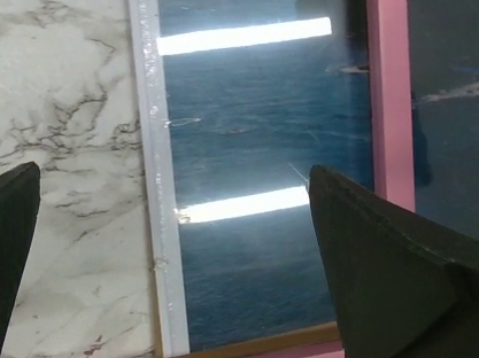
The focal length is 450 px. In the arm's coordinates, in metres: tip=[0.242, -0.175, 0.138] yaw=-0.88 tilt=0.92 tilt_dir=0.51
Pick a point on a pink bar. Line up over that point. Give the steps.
Pink bar: at (388, 43)
Spot straight below the gripper: (135, 154)
Error right in the image ≈ 0.162 m
Error up in the image ≈ 0.070 m
Image right, in the arm's axes = (cos(yaw), sin(yaw)) = (cos(-0.88), sin(-0.88)) = (0.637, -0.771)
Image up, in the arm's axes = (-sin(yaw), cos(yaw)) = (0.771, 0.637)
Move = error right × image right + error up × image up = 0.162 × (0.637, -0.771) + 0.070 × (0.771, 0.637) = (0.157, -0.080) m
New position = tip + move = (0.242, -0.175) + (0.157, -0.080) = (0.399, -0.255) m
Distance to move = √(0.157² + (-0.080)²) = 0.176 m
Lined up before the move (within 0.02 m)? 0.176 ≥ 0.02, so no
